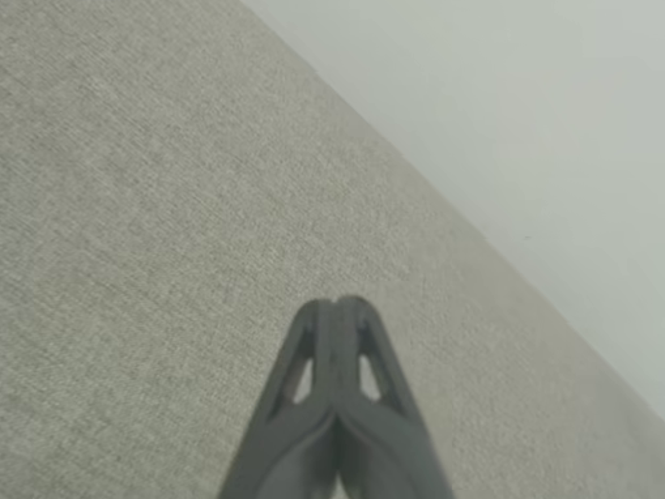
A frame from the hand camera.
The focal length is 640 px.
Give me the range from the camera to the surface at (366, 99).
63.8 cm.
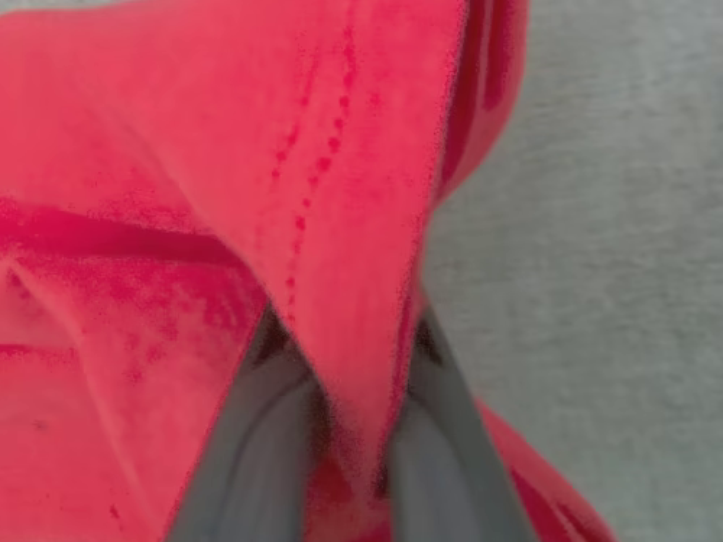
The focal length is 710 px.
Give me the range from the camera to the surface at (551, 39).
14.5 cm.
